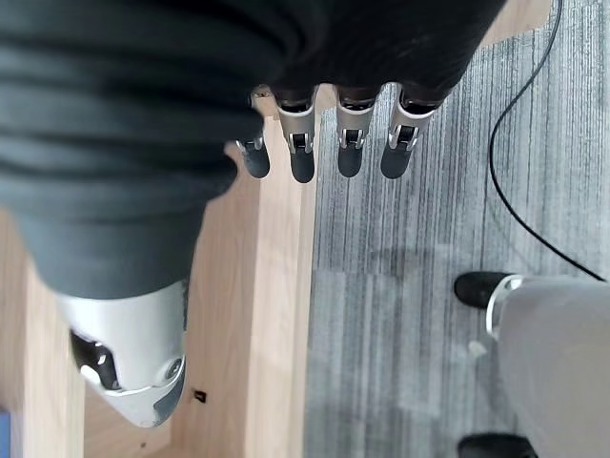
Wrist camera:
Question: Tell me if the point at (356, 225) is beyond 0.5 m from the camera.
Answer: yes

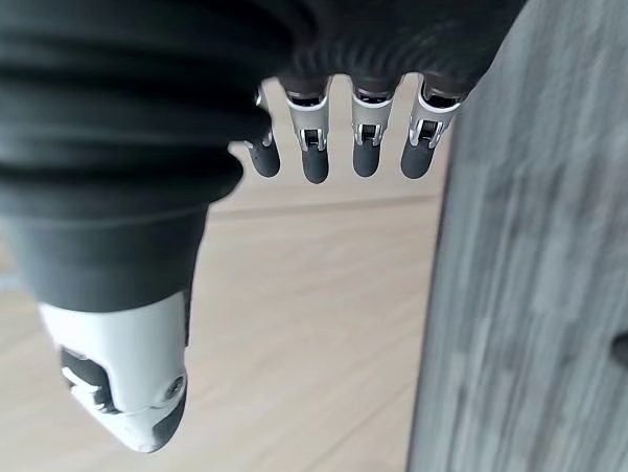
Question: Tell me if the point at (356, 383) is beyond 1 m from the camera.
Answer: no

